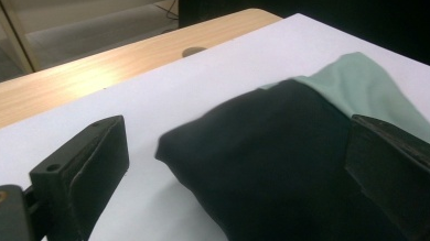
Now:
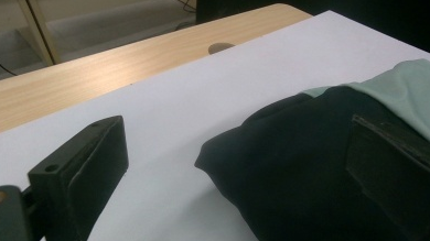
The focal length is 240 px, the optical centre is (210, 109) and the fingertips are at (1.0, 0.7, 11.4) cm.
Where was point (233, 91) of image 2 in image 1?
[202, 91]
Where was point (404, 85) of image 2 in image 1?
[338, 75]
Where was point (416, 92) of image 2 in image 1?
[348, 81]
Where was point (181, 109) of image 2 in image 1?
[152, 109]
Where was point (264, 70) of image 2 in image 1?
[232, 71]
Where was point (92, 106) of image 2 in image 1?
[66, 110]
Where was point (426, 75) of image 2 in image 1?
[358, 66]
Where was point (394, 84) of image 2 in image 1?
[330, 75]
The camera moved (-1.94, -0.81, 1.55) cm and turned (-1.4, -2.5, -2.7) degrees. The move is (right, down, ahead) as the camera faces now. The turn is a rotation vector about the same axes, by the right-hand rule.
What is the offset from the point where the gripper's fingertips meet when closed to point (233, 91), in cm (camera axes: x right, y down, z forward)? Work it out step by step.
Same point in image 1: (202, 91)
Lens distortion: small
Corrected for the turn = (202, 91) rotated by (1.4, 2.5, 2.7) degrees = (213, 85)
Parallax in x = 213 − 233 = -20 px
Pixels from centre = 213 − 210 = 3 px
Depth = (focal length × move right − pixels from centre × move ahead) / parallax = (240 × (-1.94) − 3 × 1.55) / (-20) = (-465.6 − 4.65) / (-20) = -470.25 / (-20) = 23.5 cm
Right of the camera = (x − centre x) × depth / focal length = (233 − 210) × 23.5 / 240 = 2.3 cm
Down from the camera = (y − centre y) × depth / focal length = (91 − 109) × 23.5 / 240 = -1.8 cm
Offset = (right, down, depth) − fingertips = (2.3, -1.8, 23.5) − (1.0, 0.7, 11.4) = (1.3, -2.5, 12.1) cm
Between the fingers? no
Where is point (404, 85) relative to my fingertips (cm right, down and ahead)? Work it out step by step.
Same point in image 1: (338, 75)
Lens distortion: small
Corrected for the turn = (338, 75) rotated by (1.4, 2.5, 2.7) degrees = (354, 75)
Parallax in x = 354 − 404 = -50 px
Pixels from centre = 354 − 210 = 144 px
Depth = (focal length × move right − pixels from centre × move ahead) / parallax = (240 × (-1.94) − 144 × 1.55) / (-50) = (-465.6 − 223.2) / (-50) = -688.8 / (-50) = 13.8 cm
Right of the camera = (x − centre x) × depth / focal length = (404 − 210) × 13.8 / 240 = 11.2 cm
Down from the camera = (y − centre y) × depth / focal length = (85 − 109) × 13.8 / 240 = -1.4 cm
Offset = (right, down, depth) − fingertips = (11.2, -1.4, 13.8) − (1.0, 0.7, 11.4) = (10.2, -2.1, 2.4) cm
Between the fingers? no
